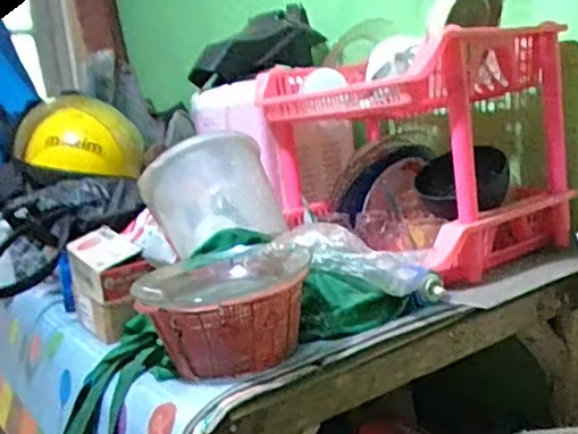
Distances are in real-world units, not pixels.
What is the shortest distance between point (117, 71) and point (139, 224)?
1069 millimetres

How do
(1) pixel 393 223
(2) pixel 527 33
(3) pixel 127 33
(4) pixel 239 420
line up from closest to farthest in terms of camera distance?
(4) pixel 239 420 < (2) pixel 527 33 < (1) pixel 393 223 < (3) pixel 127 33

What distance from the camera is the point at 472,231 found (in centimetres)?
88.0

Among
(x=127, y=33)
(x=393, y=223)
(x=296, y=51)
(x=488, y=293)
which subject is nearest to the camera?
(x=488, y=293)

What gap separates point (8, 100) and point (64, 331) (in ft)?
3.99

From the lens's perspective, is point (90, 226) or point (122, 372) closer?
point (122, 372)

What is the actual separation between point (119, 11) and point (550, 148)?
57.47 inches

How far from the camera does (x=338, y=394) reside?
0.73 meters

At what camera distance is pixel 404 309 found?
808mm

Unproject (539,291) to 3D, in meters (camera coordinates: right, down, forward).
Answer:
(0.362, 0.107, 0.903)

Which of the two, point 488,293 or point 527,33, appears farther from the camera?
point 527,33

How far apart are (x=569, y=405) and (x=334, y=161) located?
60.5 centimetres

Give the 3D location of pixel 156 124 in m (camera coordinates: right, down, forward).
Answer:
(-0.403, -0.281, 1.956)

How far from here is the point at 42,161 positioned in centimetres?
107.2

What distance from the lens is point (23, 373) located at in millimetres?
1043

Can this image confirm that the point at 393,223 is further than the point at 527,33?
Yes

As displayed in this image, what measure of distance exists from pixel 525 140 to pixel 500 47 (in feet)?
0.67

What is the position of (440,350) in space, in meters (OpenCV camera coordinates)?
(0.196, 0.173, 0.819)

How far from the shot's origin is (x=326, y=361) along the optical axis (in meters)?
0.71

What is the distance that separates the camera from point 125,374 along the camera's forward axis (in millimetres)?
768

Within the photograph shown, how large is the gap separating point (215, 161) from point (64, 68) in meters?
1.25

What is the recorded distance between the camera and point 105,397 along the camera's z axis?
0.77 meters

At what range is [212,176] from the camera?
3.334 feet
